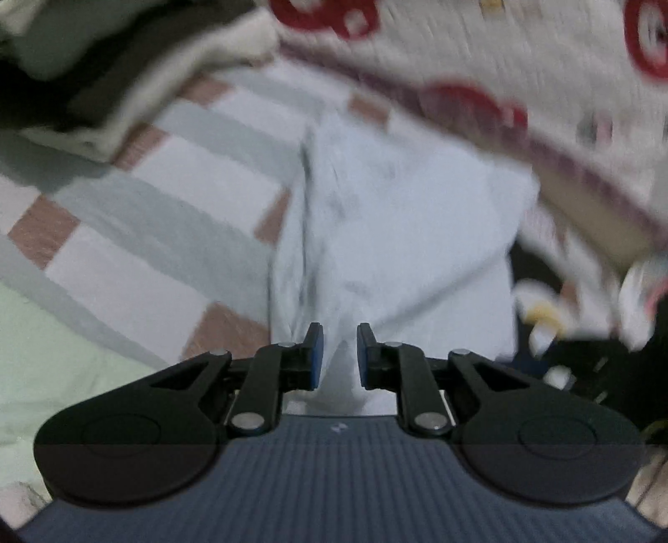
more distant: point (362,213) or point (360,103): Point (360,103).
closest to lens, point (191,408) or point (230,69): Point (191,408).
measured depth of point (509,301): 11.7 inches.
straight-line distance point (360,103) to point (284,236): 11.4 inches.
